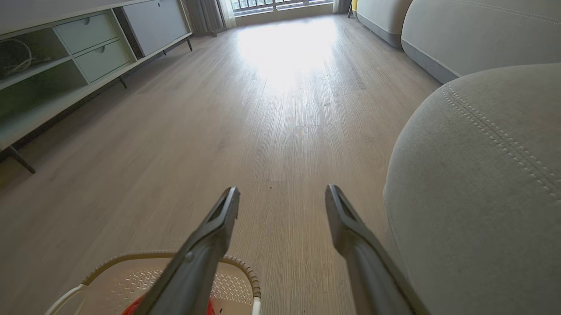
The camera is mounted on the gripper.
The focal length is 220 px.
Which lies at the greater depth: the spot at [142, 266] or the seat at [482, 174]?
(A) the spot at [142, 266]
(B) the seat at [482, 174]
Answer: (A) the spot at [142, 266]
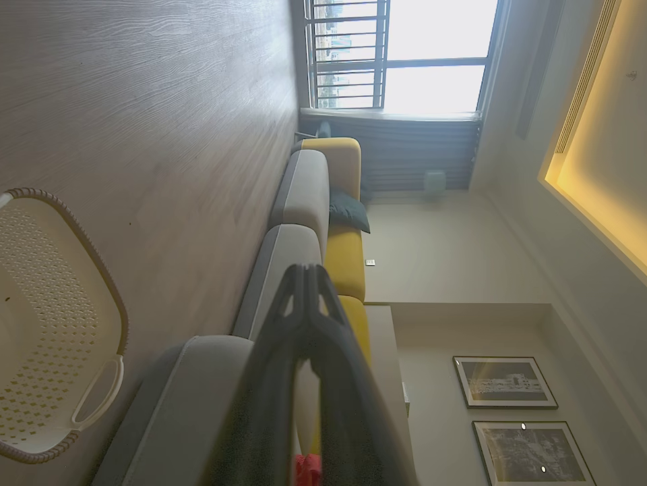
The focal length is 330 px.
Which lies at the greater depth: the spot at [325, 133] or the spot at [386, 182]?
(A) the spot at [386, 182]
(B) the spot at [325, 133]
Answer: (A) the spot at [386, 182]
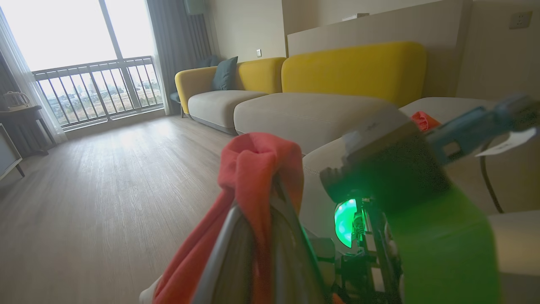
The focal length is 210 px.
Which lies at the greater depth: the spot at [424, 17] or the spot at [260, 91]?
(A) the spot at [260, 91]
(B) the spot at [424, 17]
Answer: (A) the spot at [260, 91]
